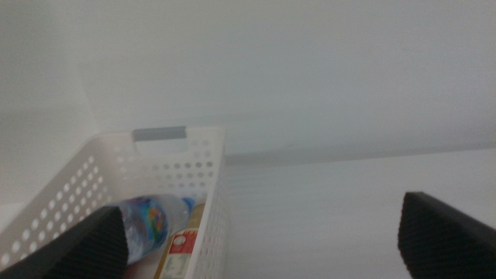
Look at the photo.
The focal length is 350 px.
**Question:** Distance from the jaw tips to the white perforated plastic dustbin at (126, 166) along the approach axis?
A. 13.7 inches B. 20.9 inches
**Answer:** A

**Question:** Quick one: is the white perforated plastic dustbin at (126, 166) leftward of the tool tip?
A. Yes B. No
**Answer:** A

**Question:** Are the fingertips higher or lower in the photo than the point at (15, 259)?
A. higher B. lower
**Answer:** A

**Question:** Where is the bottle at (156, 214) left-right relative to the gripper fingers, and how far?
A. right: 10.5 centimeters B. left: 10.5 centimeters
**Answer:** B

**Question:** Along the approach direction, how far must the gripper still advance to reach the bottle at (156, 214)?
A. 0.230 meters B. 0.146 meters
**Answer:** A

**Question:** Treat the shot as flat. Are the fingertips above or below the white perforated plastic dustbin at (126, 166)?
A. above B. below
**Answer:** B

